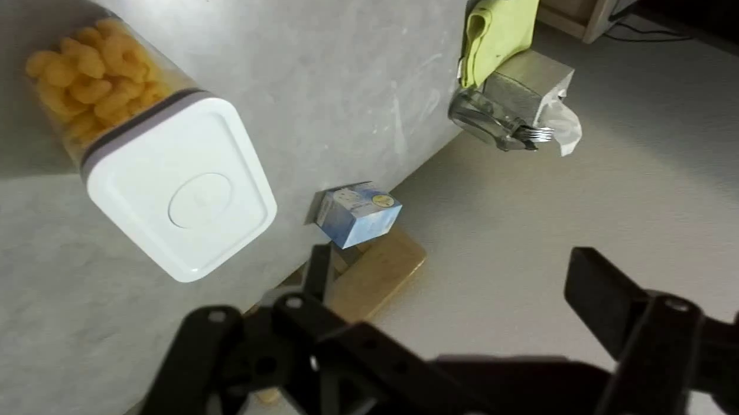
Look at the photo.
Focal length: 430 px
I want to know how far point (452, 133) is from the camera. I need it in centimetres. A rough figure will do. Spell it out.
Ninety-five centimetres
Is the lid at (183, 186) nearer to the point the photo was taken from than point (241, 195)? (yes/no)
Yes
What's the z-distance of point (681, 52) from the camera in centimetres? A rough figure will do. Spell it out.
One hundred twelve centimetres
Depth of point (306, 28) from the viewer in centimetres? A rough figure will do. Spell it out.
Fifty centimetres
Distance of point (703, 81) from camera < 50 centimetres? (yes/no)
No
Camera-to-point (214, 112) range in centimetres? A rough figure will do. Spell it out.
Twenty-eight centimetres
